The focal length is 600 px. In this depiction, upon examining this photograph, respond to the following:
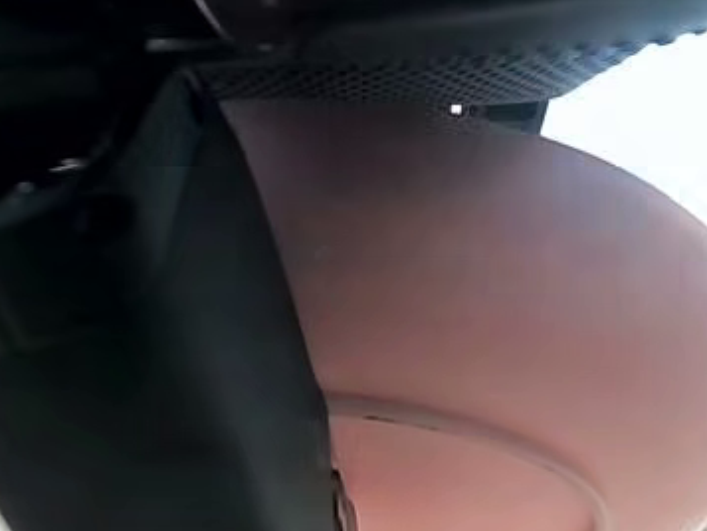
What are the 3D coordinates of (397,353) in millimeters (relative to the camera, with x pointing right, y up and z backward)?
(6, -13, -87)

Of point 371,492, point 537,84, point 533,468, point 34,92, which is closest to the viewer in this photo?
point 34,92

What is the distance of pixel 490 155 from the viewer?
0.280ft

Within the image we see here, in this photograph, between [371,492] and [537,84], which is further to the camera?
[371,492]

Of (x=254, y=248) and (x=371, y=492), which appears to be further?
(x=371, y=492)

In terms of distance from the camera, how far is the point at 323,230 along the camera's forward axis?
0.086 metres

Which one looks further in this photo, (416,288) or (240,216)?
(416,288)

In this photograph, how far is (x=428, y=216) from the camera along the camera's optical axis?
85mm

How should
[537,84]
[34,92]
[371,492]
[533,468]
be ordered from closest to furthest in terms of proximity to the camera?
[34,92]
[537,84]
[533,468]
[371,492]

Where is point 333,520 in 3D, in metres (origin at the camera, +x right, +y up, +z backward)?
(-0.003, -0.035, -0.082)

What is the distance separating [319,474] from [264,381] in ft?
0.061

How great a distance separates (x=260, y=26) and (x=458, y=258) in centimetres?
4.4

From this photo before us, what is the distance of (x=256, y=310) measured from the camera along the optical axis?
65 mm

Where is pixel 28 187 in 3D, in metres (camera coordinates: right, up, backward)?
(-0.028, 0.007, -0.052)

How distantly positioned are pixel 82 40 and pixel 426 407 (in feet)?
0.210

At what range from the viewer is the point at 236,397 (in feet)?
0.206

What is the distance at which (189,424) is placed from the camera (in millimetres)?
60

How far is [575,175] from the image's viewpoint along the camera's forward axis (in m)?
0.087

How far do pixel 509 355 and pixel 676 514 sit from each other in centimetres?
6.1

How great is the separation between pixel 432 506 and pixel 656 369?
59mm

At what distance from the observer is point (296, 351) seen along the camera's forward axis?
73 millimetres

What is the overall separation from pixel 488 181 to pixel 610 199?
1.9cm

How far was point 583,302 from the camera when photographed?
8.9 cm
